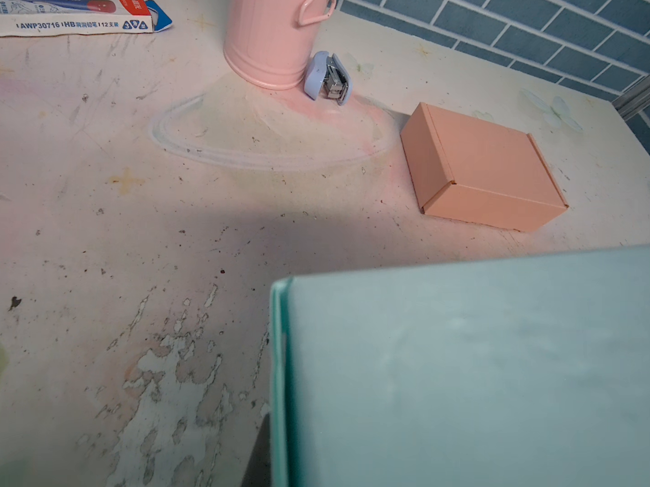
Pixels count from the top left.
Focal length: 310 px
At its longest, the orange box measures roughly 16.9 centimeters.
